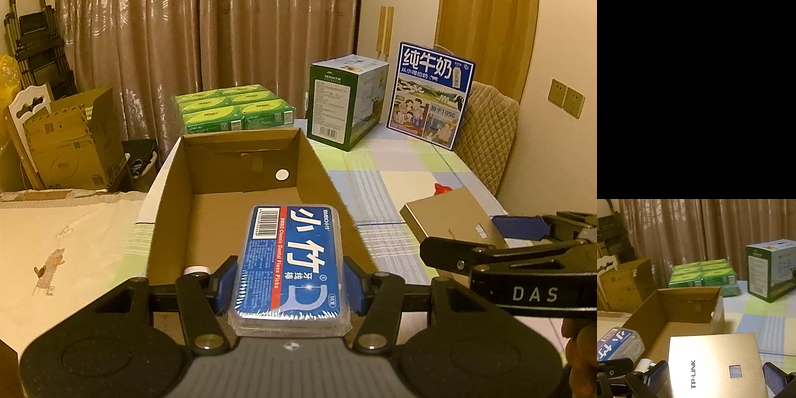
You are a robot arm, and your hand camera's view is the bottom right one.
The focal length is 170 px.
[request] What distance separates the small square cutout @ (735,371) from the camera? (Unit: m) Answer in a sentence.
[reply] I'd say 0.12 meters.
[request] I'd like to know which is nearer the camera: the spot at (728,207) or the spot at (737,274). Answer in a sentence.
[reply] The spot at (728,207) is nearer.
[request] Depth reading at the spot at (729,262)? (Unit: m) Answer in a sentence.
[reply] The depth is 1.61 meters.
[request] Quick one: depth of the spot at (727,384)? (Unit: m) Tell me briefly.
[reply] Roughly 0.12 meters from the viewpoint.
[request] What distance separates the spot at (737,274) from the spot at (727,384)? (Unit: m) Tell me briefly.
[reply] Best guess: 1.61 meters.
